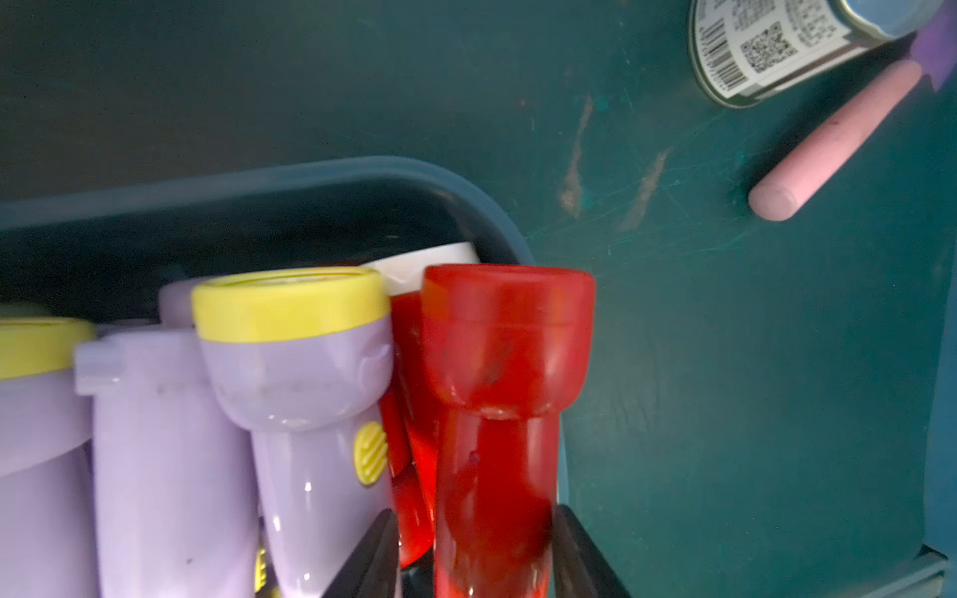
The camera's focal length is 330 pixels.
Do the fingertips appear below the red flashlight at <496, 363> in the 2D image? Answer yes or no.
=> yes
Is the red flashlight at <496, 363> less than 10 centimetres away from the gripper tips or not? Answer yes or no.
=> yes
